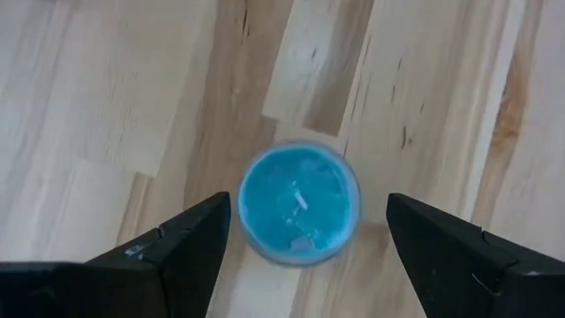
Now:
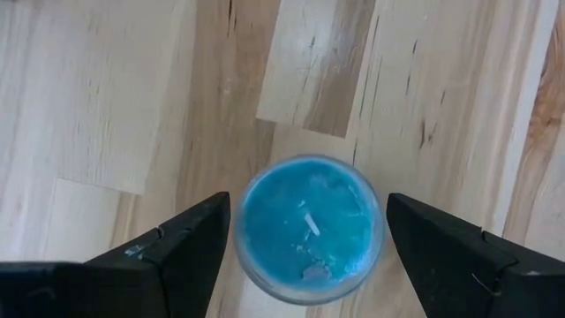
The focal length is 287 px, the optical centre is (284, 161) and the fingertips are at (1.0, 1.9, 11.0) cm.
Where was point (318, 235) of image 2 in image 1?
[305, 210]
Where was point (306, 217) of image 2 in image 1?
[296, 195]
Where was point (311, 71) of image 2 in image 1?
[311, 78]
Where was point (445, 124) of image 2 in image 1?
[423, 130]
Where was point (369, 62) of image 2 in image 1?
[361, 73]
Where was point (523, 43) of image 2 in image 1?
[488, 67]
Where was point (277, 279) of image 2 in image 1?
[269, 246]
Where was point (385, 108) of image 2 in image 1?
[373, 113]
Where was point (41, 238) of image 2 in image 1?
[58, 213]
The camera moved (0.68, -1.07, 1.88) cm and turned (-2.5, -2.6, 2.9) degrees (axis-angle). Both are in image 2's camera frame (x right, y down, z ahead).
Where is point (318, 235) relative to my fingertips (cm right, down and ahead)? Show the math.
Same point in image 1: (305, 210)
Lens distortion: small
Without the rotation = (305, 210) rotated by (2.5, 2.6, -2.9) degrees = (320, 196)
Shift in y = 196 - 235 = -39 px
Pixels from centre = 196 - 161 = 35 px
Depth = (focal length * move down - pixels from centre * move ahead) / shift = (287 * (-1.07) - 35 * 1.88) / (-39) = (-307.09 - 65.8) / (-39) = -372.89 / (-39) = 9.6 cm
Right of the camera = (x - centre x) * depth / focal length = (318 - 284) * 9.6 / 287 = 1.1 cm
Down from the camera = (y - centre y) * depth / focal length = (235 - 161) * 9.6 / 287 = 2.5 cm
From the fingertips = (right, down, depth) - fingertips = (1.1, 2.5, 9.6) - (1.0, 1.9, 11.0) = (0.1, 0.6, -1.4) cm
Would closing now pinch that exact spot? yes
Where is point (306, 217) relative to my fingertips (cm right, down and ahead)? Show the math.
Same point in image 1: (296, 195)
Lens distortion: small
Without the rotation = (296, 195) rotated by (2.5, 2.6, -2.9) degrees = (310, 181)
Shift in y = 181 - 217 = -36 px
Pixels from centre = 181 - 161 = 20 px
Depth = (focal length * move down - pixels from centre * move ahead) / shift = (287 * (-1.07) - 20 * 1.88) / (-36) = (-307.09 - 37.6) / (-36) = -344.69 / (-36) = 9.6 cm
Right of the camera = (x - centre x) * depth / focal length = (306 - 284) * 9.6 / 287 = 0.7 cm
Down from the camera = (y - centre y) * depth / focal length = (217 - 161) * 9.6 / 287 = 1.9 cm
From the fingertips = (right, down, depth) - fingertips = (0.7, 1.9, 9.6) - (1.0, 1.9, 11.0) = (-0.3, 0.0, -1.4) cm
Would closing now pinch that exact spot? yes
